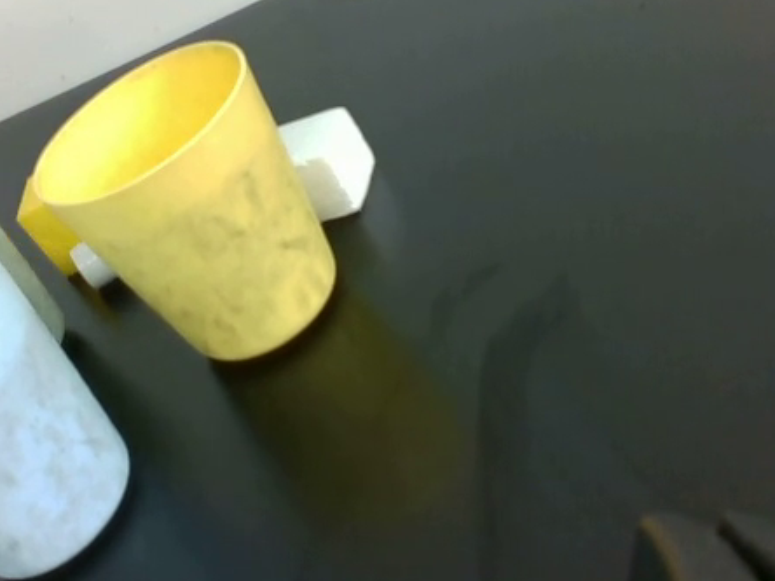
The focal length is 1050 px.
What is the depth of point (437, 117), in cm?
39.7
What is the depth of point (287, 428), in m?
0.319
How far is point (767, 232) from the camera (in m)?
0.278
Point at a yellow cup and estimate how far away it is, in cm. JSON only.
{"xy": [171, 175], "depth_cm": 30.3}
